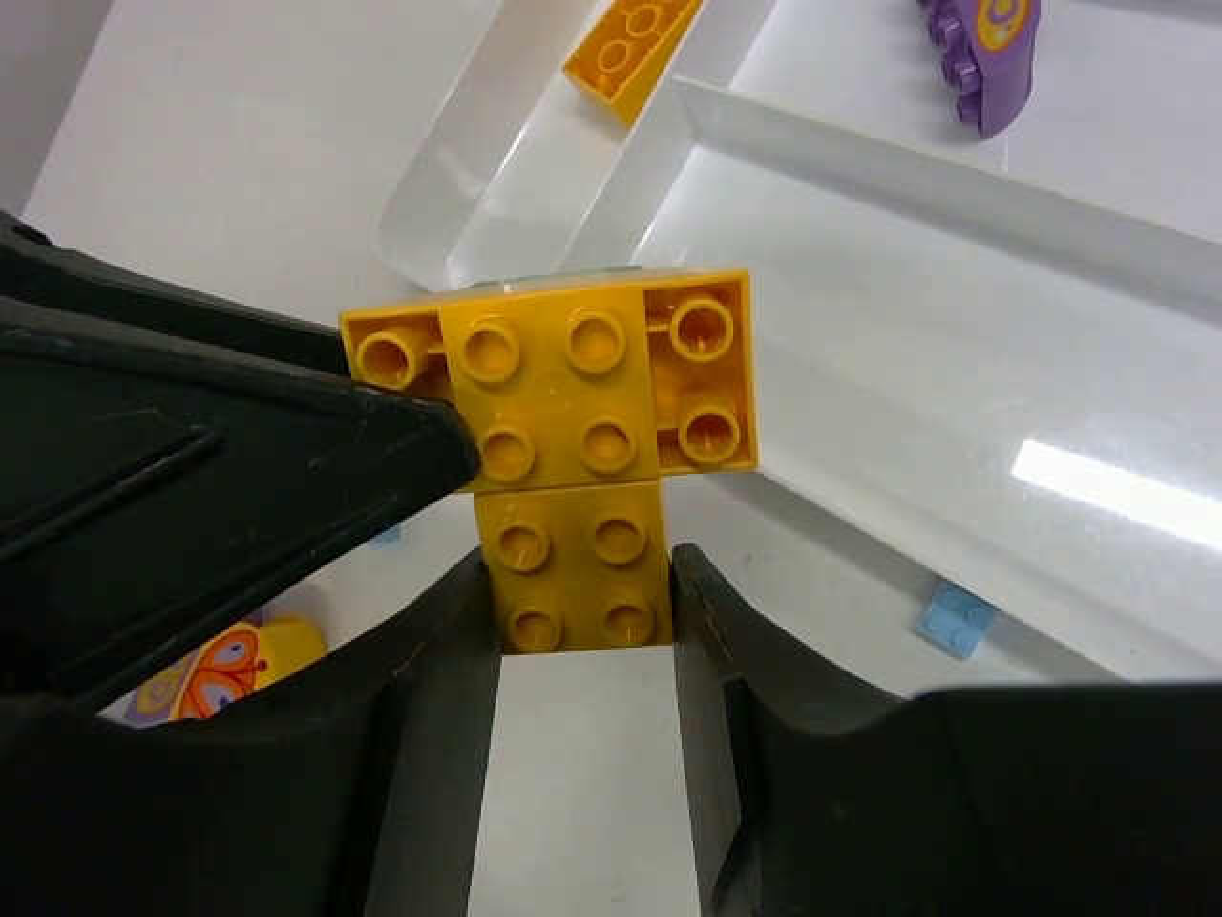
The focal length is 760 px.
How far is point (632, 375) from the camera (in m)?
0.117
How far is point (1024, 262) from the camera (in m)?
0.224
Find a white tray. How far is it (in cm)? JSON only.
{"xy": [990, 335], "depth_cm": 22.5}
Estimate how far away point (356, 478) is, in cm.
10.9
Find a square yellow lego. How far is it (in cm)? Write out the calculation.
Position in the image: (575, 554)
Opposite edges: (490, 575), (667, 561)
Span in the image = √((667 − 490)² + (575 − 561)²) = 178 px
Actual span ≈ 3.0 cm
Distance = focal length × actual span ÷ span in the image = 760 × 3.0 ÷ 178 = 12.8 cm
